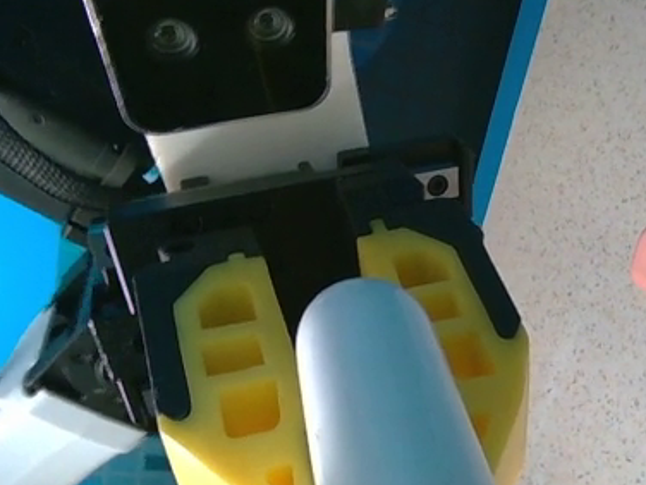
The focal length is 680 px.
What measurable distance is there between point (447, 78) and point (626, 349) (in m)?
0.383

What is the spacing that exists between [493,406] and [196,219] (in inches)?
3.21

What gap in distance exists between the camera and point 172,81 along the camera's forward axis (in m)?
0.134

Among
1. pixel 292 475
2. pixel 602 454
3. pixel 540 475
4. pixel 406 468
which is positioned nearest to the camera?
pixel 406 468

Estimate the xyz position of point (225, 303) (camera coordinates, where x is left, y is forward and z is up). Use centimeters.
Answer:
(1.9, 13.4, -1.2)

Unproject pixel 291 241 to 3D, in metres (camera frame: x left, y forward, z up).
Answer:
(0.007, 0.162, 0.000)

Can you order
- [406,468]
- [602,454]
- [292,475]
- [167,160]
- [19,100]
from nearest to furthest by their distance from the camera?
[406,468]
[292,475]
[167,160]
[19,100]
[602,454]

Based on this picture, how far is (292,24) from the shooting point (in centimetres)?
13.1

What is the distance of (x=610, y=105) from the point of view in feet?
1.636

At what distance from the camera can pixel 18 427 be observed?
29.1cm

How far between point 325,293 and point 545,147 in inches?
20.73

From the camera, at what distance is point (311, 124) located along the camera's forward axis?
164mm

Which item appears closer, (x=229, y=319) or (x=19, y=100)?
(x=229, y=319)

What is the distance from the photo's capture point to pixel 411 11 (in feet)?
2.267

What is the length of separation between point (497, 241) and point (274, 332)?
1.807ft

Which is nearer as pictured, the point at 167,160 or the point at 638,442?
the point at 167,160

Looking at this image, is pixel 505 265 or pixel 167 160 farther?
pixel 505 265

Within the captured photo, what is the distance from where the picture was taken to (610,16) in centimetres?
52.0

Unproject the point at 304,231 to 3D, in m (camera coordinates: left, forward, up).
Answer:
(0.004, 0.162, 0.002)

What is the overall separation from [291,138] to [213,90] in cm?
3.1

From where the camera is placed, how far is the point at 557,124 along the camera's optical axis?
1.877 feet

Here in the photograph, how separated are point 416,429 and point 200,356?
0.053m

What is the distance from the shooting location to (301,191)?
159 mm
